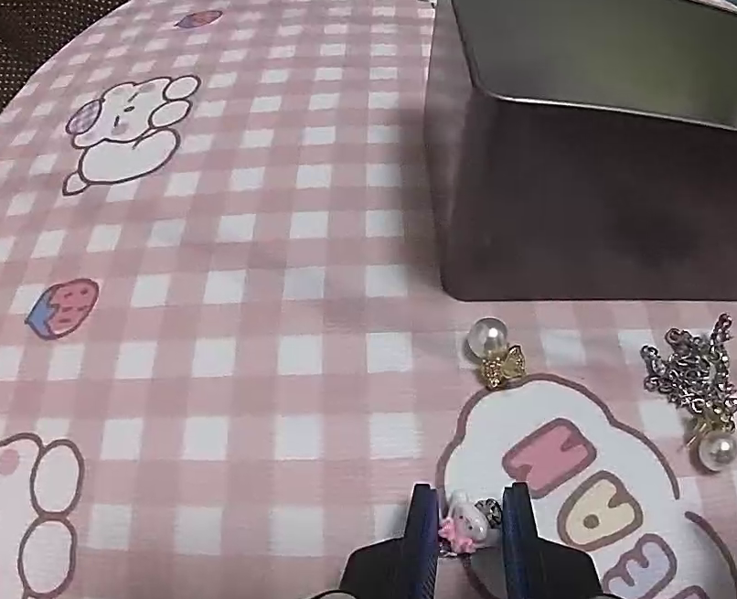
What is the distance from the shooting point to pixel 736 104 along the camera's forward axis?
0.661 feet

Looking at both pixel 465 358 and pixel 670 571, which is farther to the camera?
pixel 465 358

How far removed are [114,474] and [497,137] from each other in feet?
0.407

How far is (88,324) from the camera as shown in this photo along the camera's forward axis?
162 mm

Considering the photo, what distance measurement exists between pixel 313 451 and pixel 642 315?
10.7 cm

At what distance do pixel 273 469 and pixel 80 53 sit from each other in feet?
0.913

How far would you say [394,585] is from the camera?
0.085 m

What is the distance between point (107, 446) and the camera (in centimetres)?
13.7

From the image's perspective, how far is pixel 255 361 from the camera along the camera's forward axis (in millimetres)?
153

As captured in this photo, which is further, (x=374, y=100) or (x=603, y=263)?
(x=374, y=100)

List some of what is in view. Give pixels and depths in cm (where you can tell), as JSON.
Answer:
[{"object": "bench", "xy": [253, 261], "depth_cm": 17.5}, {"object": "pearl earring", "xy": [496, 352], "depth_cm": 14.7}, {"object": "small pink charm", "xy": [464, 528], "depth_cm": 12.3}, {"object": "metal tin", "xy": [619, 224], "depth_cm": 13.8}, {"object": "silver chain", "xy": [697, 375]}]

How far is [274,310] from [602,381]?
0.313 feet

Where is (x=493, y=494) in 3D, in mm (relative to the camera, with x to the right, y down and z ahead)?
(29, 47, 128)

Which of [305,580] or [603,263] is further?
[603,263]

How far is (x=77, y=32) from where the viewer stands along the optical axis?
0.738 metres

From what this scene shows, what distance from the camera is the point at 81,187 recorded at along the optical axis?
202 millimetres

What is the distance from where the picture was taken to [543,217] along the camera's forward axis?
136mm

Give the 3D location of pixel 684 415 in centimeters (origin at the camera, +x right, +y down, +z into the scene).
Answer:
(8.8, 3.2, 13.9)
